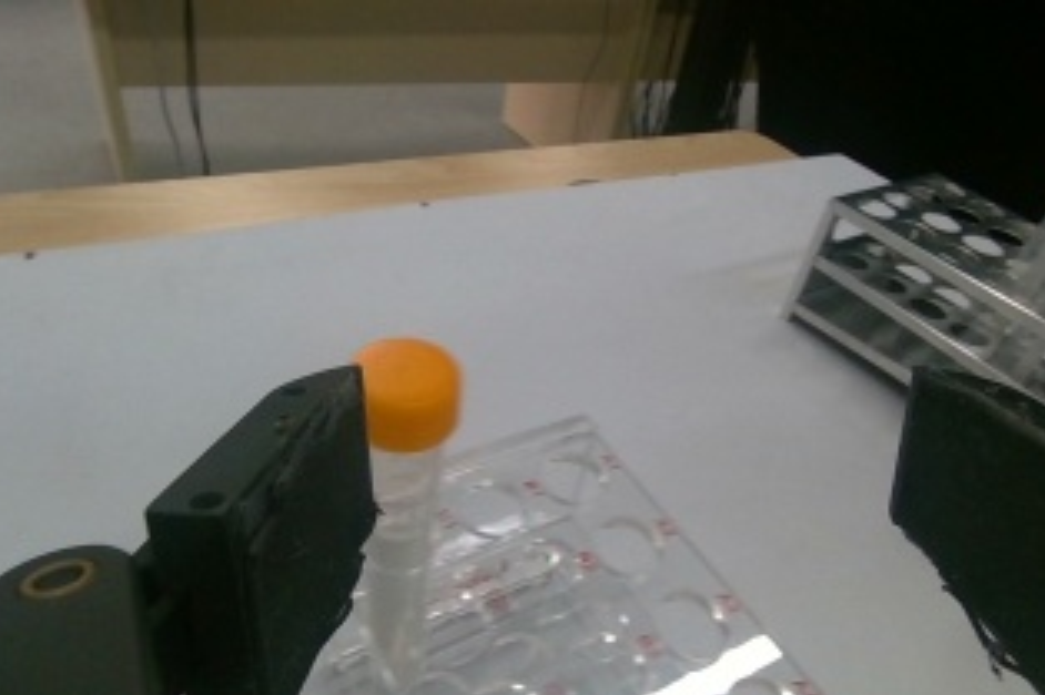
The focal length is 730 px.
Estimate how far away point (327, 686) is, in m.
0.204
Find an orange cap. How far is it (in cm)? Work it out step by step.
Pixel: (411, 367)
Edge pixels: (409, 340), (409, 450)
Apparent span = 450 - 340 = 110 px
Actual span ≈ 2.1 cm
Distance from the camera = focal length × actual span / apparent span = 730 × 2.1 / 110 = 13.9 cm
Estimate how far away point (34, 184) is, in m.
1.634
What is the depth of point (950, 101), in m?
1.131
